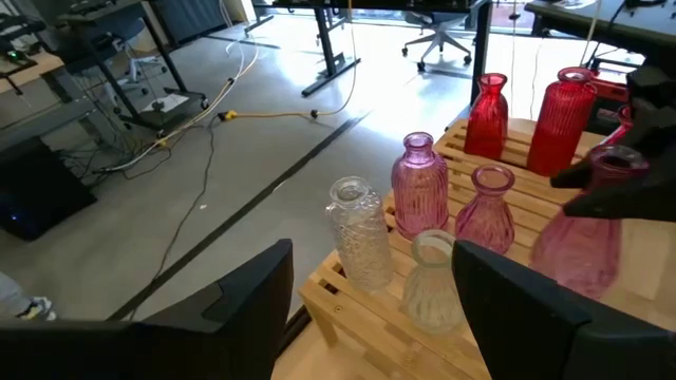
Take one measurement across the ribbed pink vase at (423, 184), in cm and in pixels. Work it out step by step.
True size ≈ 5.9 cm
Edges: (393, 186), (447, 184)
Size in the image = √((447 − 393)² + (186 − 184)²) = 54 px
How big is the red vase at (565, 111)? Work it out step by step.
True size ≈ 13.7 cm
Edges: (546, 176), (578, 68)
Size in the image = √((578 − 546)² + (176 − 68)²) = 113 px
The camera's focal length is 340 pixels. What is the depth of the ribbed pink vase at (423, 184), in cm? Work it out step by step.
Depth = focal length × true size / size in the image = 340 × 5.9 / 54 = 37.1 cm
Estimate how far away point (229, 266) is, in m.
1.75
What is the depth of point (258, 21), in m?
4.60
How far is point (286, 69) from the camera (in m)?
3.47
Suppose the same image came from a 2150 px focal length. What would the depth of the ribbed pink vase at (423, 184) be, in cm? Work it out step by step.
Depth = focal length × true size / size in the image = 2150 × 5.9 / 54 = 234.9 cm
